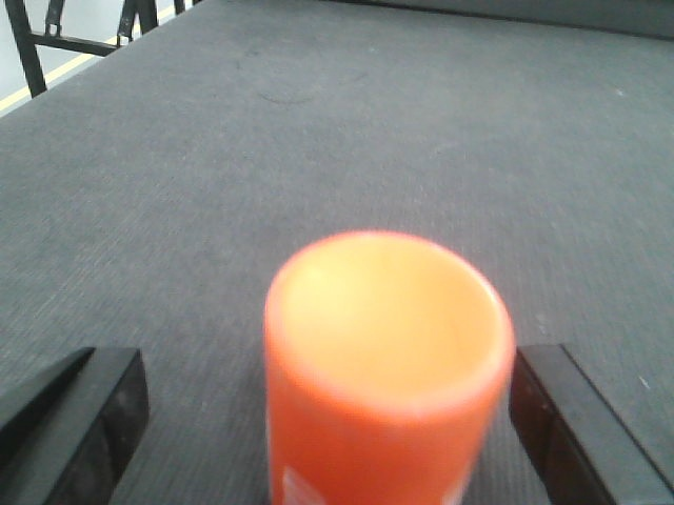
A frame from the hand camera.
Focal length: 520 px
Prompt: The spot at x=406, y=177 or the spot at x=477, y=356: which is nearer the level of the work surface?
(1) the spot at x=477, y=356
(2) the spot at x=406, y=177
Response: (2) the spot at x=406, y=177

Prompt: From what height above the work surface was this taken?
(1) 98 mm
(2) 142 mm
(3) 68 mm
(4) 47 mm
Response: (2) 142 mm

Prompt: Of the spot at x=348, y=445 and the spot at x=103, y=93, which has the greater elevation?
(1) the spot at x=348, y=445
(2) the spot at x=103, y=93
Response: (1) the spot at x=348, y=445

